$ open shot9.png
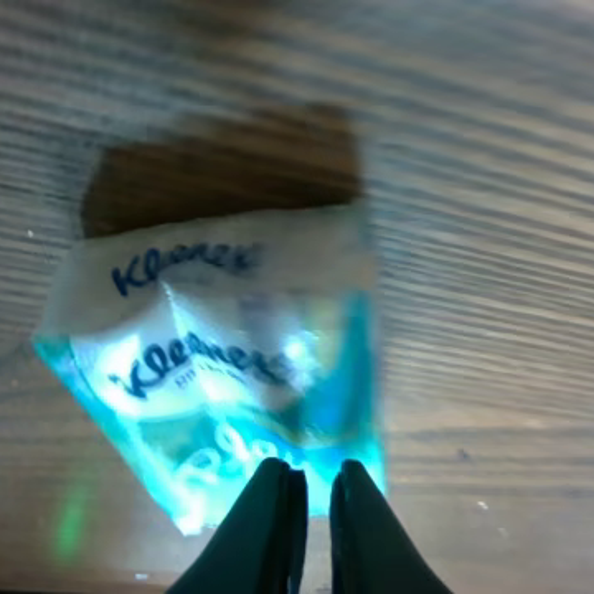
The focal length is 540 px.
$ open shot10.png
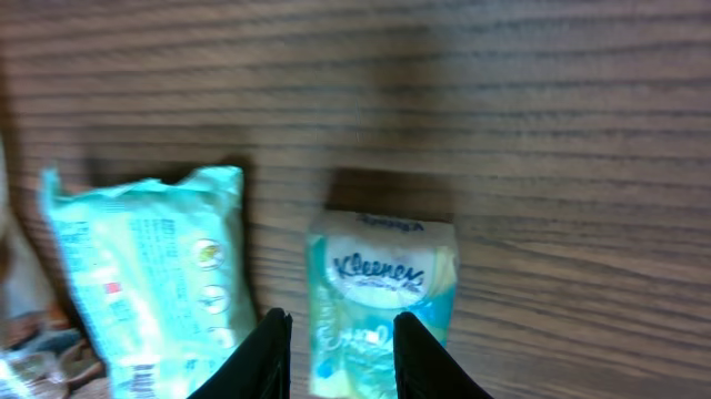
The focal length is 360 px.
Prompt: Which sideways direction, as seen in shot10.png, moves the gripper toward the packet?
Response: Left

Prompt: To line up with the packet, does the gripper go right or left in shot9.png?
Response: Left

